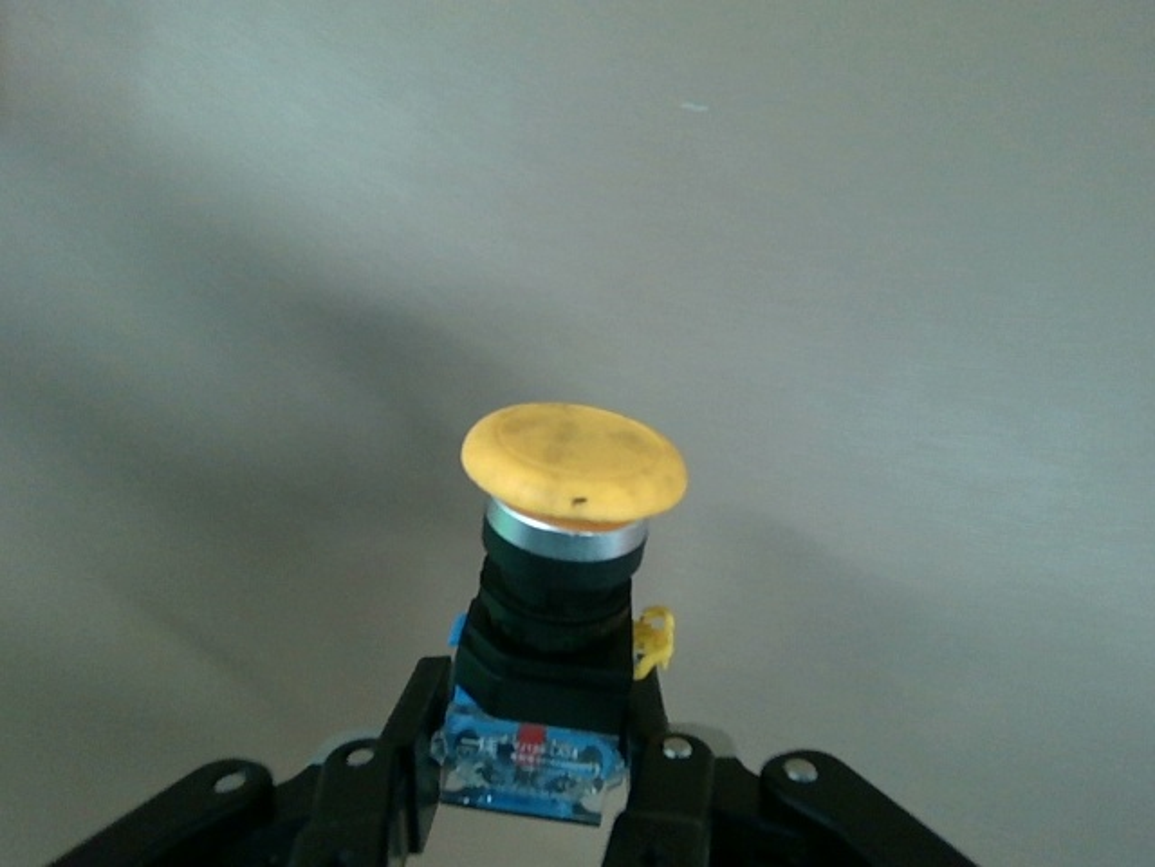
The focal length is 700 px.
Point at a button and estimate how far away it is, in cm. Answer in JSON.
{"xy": [572, 475], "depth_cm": 11.8}
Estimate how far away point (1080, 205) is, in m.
0.233
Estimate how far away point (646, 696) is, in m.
0.137
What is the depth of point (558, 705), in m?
0.124
